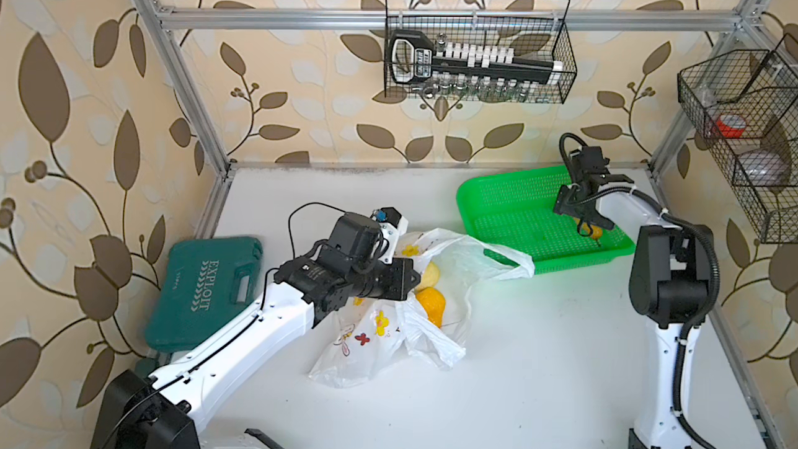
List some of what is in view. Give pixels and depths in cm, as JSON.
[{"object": "black white tool set", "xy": [416, 57], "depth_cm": 85.6}, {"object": "red tape roll", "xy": [731, 126], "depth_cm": 82.8}]
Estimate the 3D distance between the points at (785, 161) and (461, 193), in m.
0.603
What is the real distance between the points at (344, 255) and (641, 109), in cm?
88.5
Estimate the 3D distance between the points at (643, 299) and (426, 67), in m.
0.552
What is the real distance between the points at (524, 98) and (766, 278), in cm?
59.3
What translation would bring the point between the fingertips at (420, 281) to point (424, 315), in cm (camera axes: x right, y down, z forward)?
0.5, 4.6, -6.0
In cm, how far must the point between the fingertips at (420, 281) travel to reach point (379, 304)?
8.3
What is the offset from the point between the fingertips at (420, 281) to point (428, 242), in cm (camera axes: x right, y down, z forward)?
1.5, -6.6, 6.4
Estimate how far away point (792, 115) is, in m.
0.787
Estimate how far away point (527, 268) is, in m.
0.833
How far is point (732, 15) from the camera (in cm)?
94.1
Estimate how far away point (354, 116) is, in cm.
115.1
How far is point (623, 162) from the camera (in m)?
1.265
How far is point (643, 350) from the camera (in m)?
0.663
